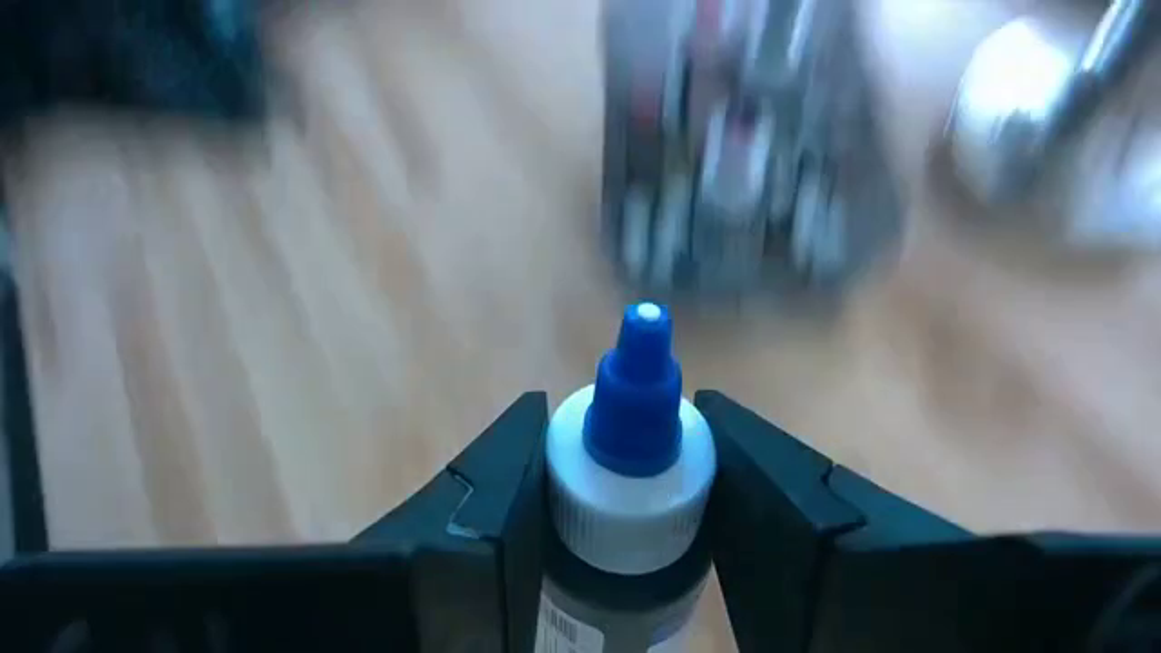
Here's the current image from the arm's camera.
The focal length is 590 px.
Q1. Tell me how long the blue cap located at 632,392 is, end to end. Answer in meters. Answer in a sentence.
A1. The length of the blue cap located at 632,392 is about 0.025 m.

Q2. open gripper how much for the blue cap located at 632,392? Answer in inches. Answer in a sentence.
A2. A grasp on the blue cap located at 632,392 requires a jaw opening of about 0.5 in.

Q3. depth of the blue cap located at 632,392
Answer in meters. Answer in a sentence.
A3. The camera is separated from the blue cap located at 632,392 by 0.080 m.

